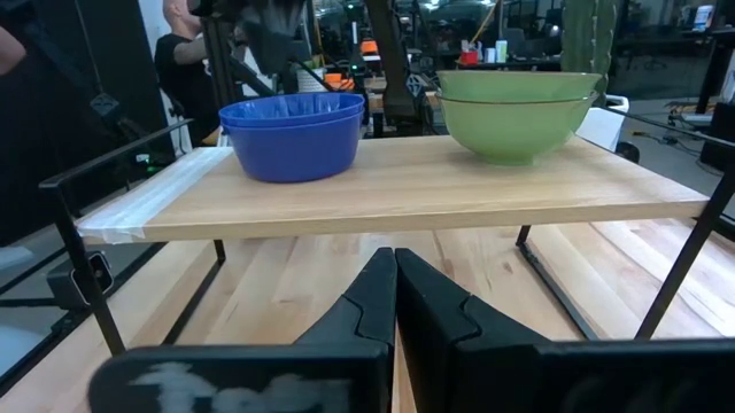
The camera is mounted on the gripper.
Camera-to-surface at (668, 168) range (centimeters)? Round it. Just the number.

248

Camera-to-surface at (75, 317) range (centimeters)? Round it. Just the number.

38

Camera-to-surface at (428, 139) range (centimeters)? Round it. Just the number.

38

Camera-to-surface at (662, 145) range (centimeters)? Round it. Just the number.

286

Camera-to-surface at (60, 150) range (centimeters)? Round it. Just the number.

212

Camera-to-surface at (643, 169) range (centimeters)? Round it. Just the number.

28

